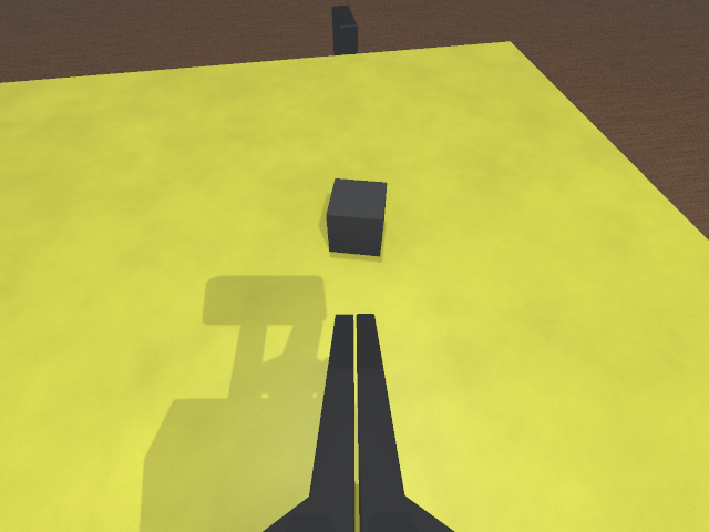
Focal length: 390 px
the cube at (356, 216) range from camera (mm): 246
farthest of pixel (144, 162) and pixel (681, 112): pixel (681, 112)
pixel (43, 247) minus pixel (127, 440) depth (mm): 82
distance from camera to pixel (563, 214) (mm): 298
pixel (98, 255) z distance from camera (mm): 275
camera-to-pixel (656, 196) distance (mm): 310
